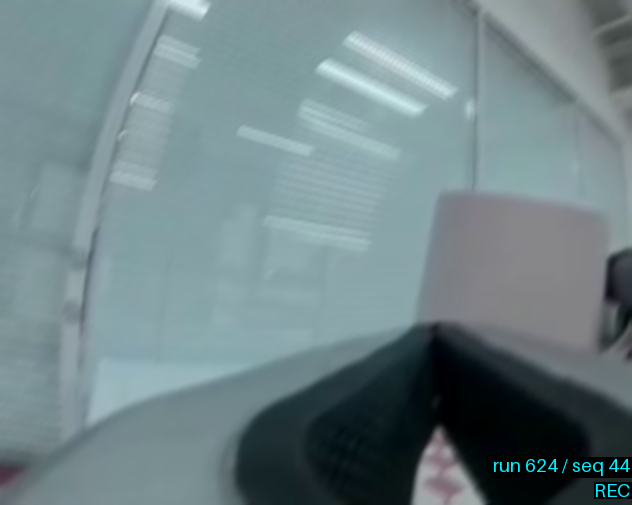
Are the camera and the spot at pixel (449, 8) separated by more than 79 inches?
no
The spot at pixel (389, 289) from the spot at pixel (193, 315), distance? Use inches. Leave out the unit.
23.7
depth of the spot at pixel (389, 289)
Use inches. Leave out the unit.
46.3
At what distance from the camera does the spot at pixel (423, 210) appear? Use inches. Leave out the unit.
48.4
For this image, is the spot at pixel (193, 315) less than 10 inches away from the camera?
no
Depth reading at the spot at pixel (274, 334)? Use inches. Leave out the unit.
39.7
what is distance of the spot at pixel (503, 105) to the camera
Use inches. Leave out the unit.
56.9
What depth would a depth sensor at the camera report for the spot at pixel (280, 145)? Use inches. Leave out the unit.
38.2
